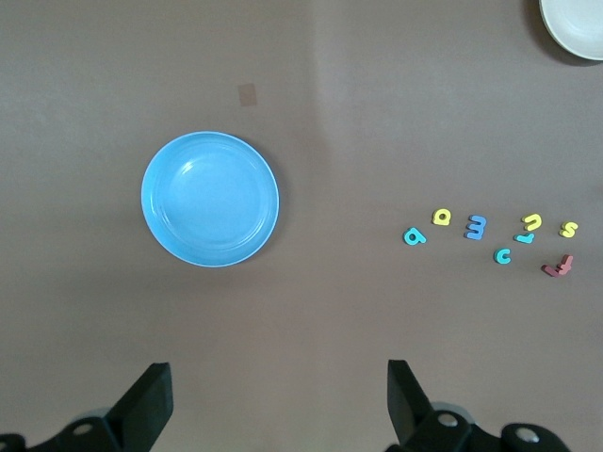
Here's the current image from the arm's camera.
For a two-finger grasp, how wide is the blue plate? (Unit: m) 0.199 m or so.
